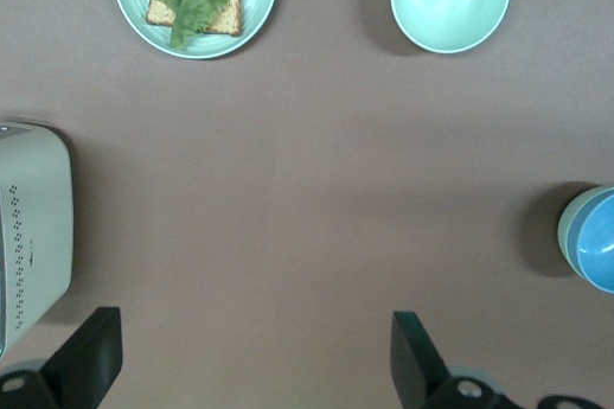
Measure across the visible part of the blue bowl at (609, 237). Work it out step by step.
Actual span ≈ 13.5 cm
Endpoints: (609, 186), (609, 293)
Apparent span = 293 - 186 = 107 px
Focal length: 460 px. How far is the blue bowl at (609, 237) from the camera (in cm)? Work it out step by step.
Distance = focal length × actual span / apparent span = 460 × 13.5 / 107 = 58.0 cm
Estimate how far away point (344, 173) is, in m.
0.616
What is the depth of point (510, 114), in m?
0.597
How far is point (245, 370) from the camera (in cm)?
67.8
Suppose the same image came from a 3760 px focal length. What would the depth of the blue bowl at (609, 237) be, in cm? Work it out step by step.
Distance = focal length × actual span / apparent span = 3760 × 13.5 / 107 = 474.4 cm
